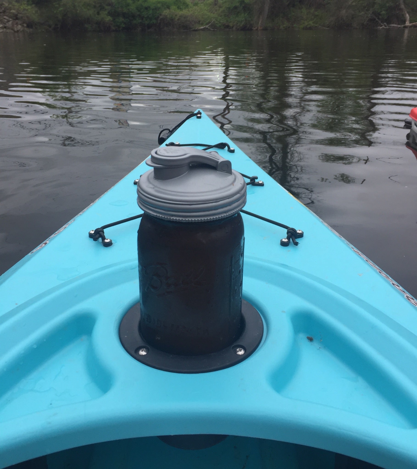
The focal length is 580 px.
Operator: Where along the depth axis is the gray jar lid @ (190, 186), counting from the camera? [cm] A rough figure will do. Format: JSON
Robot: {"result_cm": 47}
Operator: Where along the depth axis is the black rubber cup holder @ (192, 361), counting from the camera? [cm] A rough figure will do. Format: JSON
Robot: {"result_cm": 53}
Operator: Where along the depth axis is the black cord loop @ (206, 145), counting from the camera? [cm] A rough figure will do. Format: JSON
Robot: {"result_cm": 117}
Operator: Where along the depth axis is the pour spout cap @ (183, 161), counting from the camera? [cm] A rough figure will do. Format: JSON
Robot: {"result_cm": 48}
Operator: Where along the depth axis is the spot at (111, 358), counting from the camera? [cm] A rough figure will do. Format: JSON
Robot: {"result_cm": 54}
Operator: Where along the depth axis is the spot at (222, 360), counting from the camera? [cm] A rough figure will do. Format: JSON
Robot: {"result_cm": 53}
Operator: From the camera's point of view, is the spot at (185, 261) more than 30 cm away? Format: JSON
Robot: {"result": true}
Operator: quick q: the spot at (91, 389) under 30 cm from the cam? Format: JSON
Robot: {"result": false}
